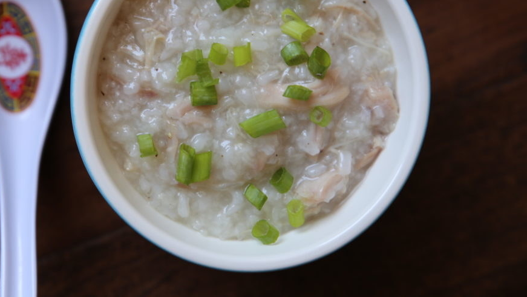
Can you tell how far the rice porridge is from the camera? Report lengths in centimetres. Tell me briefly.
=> 24.5 cm.
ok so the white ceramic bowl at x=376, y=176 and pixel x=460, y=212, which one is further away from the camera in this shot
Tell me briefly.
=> Probably pixel x=460, y=212.
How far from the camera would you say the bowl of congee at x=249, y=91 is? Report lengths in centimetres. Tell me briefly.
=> I'd say 24.5 cm.
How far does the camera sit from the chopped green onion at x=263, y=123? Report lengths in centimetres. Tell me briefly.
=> 23.9 cm.
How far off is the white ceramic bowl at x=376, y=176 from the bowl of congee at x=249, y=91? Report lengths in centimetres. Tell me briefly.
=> Roughly 5.4 cm.
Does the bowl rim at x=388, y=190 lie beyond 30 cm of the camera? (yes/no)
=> no
